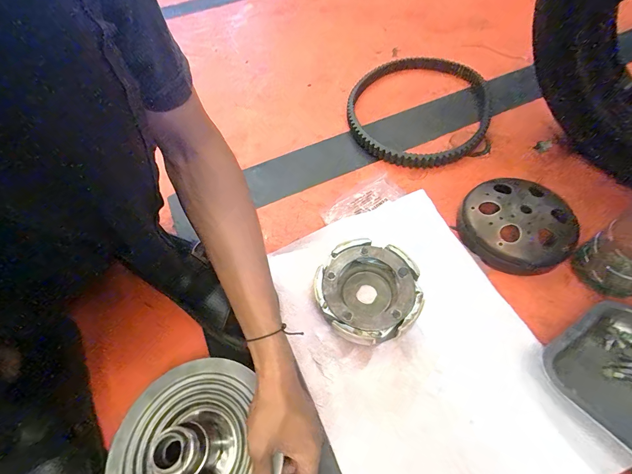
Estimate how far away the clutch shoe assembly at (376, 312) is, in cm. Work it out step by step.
Edges: (313, 293), (423, 293)
Actual size ~ 15.0 cm
Size in the image = 423 - 313 = 110 px
Focal length ~ 310 px
Distance = focal length * actual size / size in the image = 310 * 15.0 / 110 = 42.3 cm
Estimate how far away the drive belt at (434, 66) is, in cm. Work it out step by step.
Edges: (346, 112), (489, 112)
Actual size ~ 30.0 cm
Size in the image = 489 - 346 = 143 px
Distance = focal length * actual size / size in the image = 310 * 30.0 / 143 = 65.0 cm
